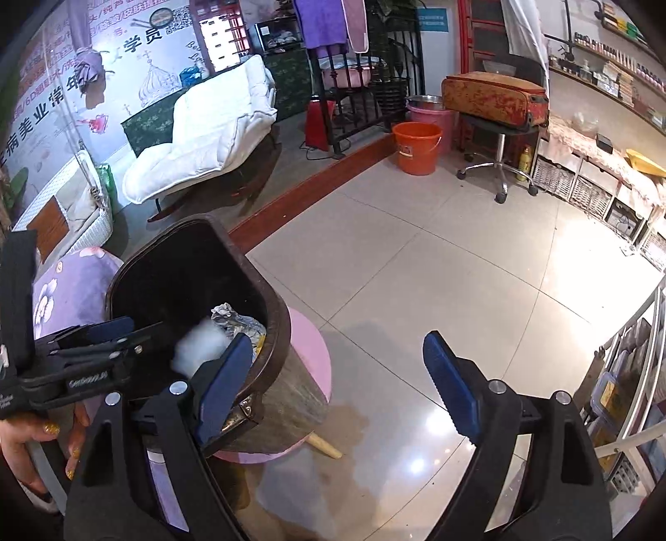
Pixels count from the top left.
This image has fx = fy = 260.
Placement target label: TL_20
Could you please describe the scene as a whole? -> A dark gripper is positioned in the foreground, with an open bin containing crumpled items beside it. Beyond it lies a pale tiled floor, with an orange bucket, a wheeled stool bearing a reddish case, and a raised area holding a rocking chair draped in white padding. Shelves of small items line the wall on the right, and a wall with printed Chinese characters is visible on the left.
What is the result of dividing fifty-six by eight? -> Fifty-six divided by eight is seven.
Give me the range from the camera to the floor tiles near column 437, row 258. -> 96.3 cm.
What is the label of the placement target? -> The placement target label is TL_20.
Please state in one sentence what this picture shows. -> The picture shows a gripper held over an open bin in a cluttered room with a shiny tiled floor.
